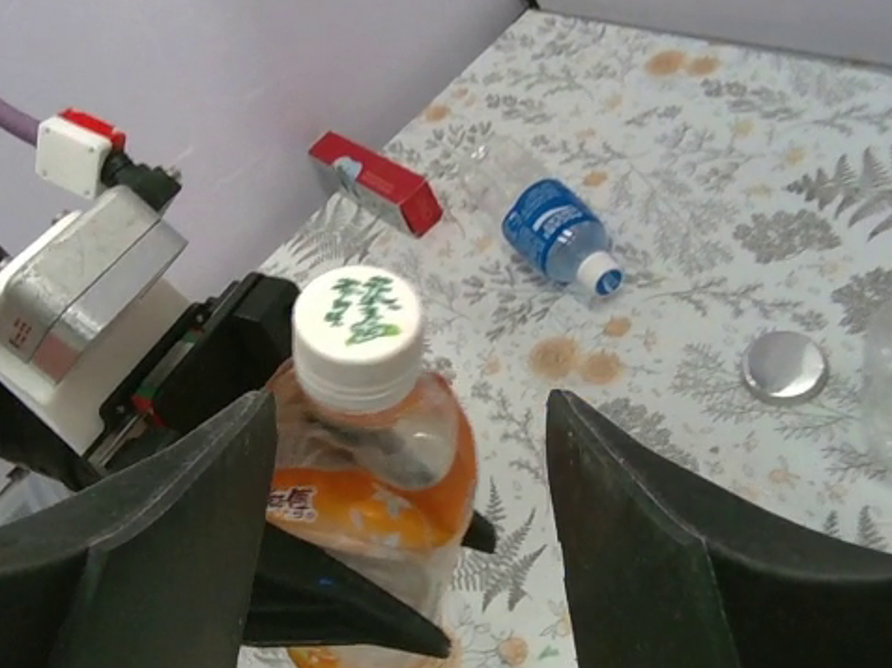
Seen from the camera, does reaching the silver cap at column 782, row 367 from its left put the hand between the white cap at column 359, row 317 and the silver cap at column 782, row 367? yes
Going sideways from the right border of the picture to the white cap at column 359, row 317, would the path cross the silver cap at column 782, row 367's horizontal position? yes
Were the two exactly the same model, which would appear tinier in this gripper's view, the silver cap at column 782, row 367 or the white cap at column 359, row 317? the silver cap
Consider two claims. First: the silver cap at column 782, row 367 is farther from the lens than the white cap at column 359, row 317. Second: the white cap at column 359, row 317 is farther from the lens than the silver cap at column 782, row 367. Which one is wrong, the second claim or the first claim? the second claim
